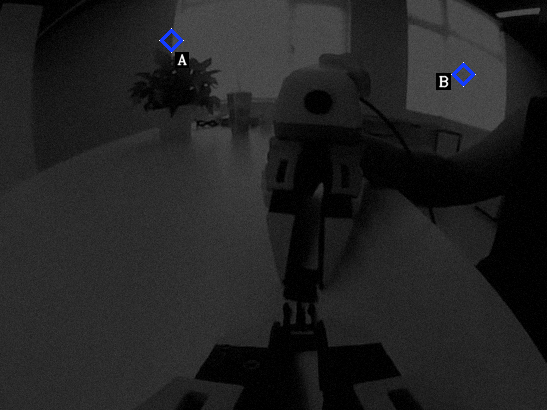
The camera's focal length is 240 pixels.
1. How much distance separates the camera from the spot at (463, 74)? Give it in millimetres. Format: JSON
{"result_mm": 1792}
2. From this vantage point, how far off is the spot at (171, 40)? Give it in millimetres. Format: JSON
{"result_mm": 1813}
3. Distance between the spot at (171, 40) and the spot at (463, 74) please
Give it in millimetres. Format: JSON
{"result_mm": 3188}
